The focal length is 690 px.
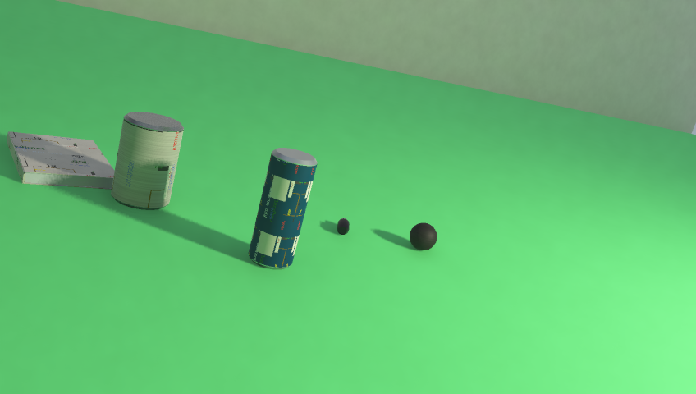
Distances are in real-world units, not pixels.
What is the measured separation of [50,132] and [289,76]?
1416 millimetres

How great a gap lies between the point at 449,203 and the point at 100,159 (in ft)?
2.09

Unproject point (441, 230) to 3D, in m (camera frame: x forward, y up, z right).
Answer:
(1.120, -0.054, 0.152)

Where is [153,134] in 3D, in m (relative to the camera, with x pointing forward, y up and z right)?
(0.838, 0.076, -0.236)

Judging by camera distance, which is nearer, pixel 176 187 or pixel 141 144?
pixel 141 144

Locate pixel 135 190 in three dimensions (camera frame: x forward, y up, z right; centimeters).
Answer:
(85.6, 0.9, -26.4)

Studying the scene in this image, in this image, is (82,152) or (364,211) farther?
(364,211)

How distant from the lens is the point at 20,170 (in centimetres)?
87.0

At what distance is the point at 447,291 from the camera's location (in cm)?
86.9

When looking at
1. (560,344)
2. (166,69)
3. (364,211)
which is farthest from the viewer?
(166,69)

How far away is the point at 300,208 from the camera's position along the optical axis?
30.72 inches

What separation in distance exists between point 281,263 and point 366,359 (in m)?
0.19

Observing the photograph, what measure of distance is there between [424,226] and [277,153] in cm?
29.9

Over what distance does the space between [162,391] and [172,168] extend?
404mm

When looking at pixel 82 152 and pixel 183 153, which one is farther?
pixel 183 153

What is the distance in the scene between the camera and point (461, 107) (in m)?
2.89

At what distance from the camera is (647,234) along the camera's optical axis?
1.48 m

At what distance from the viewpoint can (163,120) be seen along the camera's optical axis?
2.874ft

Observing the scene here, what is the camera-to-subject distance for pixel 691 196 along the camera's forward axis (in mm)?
2167

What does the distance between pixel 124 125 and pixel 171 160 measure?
0.07 meters

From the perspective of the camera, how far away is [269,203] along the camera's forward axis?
77.3 centimetres

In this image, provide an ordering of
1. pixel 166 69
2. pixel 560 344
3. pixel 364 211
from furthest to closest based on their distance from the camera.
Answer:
pixel 166 69, pixel 364 211, pixel 560 344

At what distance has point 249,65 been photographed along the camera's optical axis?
2.45m
